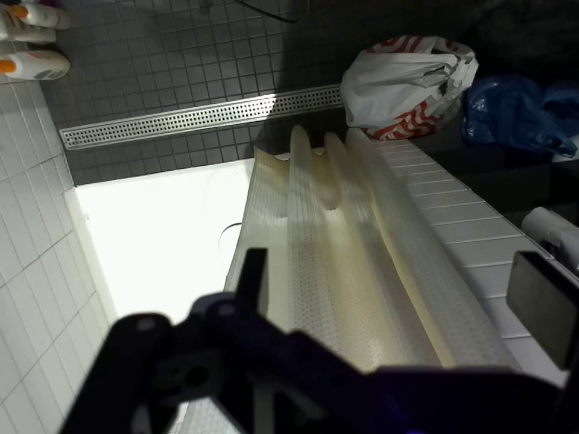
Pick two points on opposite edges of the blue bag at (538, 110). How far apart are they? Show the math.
Actual size ≈ 17.4 cm
Endpoints: (535, 150), (541, 89)
Apparent size = sqrt((541 - 535)^2 + (150 - 89)^2) = 61 px
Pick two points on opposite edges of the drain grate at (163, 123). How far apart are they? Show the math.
Actual size ≈ 93.6 cm
Endpoints: (62, 140), (340, 95)
Apparent size = sqrt((340 - 62)^2 + (140 - 95)^2) = 282 px
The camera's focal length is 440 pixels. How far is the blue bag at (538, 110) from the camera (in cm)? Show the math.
Distance from the camera = focal length * actual size / apparent size = 440 * 17.4 / 61 = 125.5 cm
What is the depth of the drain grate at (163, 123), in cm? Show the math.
Distance from the camera = focal length * actual size / apparent size = 440 * 93.6 / 282 = 146.0 cm
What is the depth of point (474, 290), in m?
0.55
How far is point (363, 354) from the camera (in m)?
0.45
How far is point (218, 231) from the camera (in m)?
1.57
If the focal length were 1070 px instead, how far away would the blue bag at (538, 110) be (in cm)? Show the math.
Distance from the camera = focal length * actual size / apparent size = 1070 * 17.4 / 61 = 305.2 cm
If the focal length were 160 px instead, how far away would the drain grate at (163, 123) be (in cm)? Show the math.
Distance from the camera = focal length * actual size / apparent size = 160 * 93.6 / 282 = 53.1 cm
